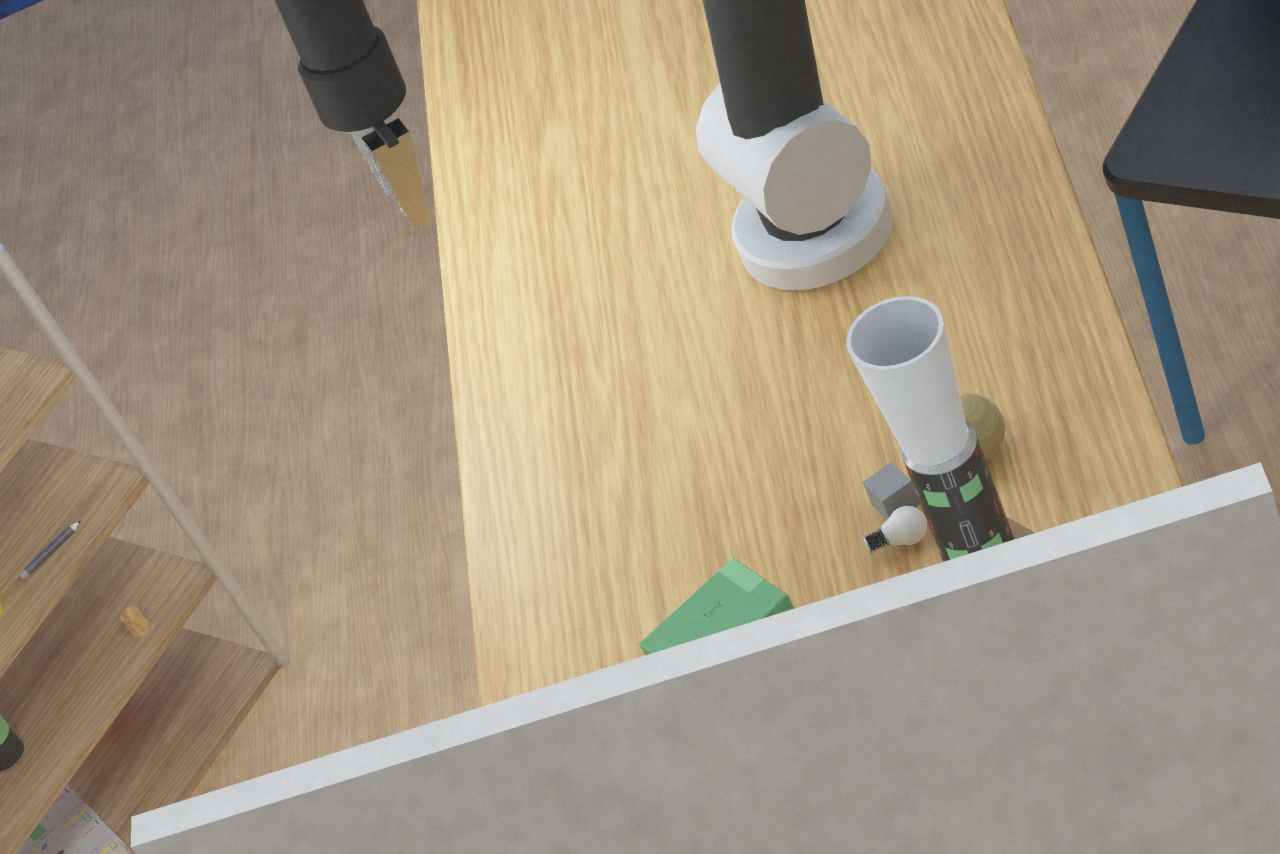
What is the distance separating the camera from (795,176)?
88.61 inches

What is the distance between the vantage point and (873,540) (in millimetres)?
2085

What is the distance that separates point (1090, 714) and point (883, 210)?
100.8cm

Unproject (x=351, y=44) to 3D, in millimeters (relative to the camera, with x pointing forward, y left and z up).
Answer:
(2006, 220, 291)

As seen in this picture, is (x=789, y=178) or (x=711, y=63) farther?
(x=711, y=63)

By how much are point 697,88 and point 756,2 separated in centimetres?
42.7

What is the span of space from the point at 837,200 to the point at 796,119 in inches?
3.50

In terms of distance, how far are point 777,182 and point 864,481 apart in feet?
0.947

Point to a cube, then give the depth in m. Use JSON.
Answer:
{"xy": [890, 490], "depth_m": 2.103}

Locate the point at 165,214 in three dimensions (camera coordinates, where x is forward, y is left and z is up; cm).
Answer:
(433.3, 78.1, 35.0)

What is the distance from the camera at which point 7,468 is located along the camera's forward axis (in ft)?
11.041

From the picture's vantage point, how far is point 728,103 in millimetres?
2252

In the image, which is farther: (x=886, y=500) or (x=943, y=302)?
(x=943, y=302)

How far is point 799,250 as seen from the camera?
7.619 ft

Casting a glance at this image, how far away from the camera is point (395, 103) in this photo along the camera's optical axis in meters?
2.050

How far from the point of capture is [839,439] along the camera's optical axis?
2.201 m

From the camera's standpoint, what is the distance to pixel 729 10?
216.9 cm

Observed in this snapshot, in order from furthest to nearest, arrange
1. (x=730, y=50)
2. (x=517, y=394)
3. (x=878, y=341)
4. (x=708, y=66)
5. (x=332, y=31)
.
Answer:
(x=708, y=66) > (x=517, y=394) > (x=730, y=50) > (x=332, y=31) > (x=878, y=341)
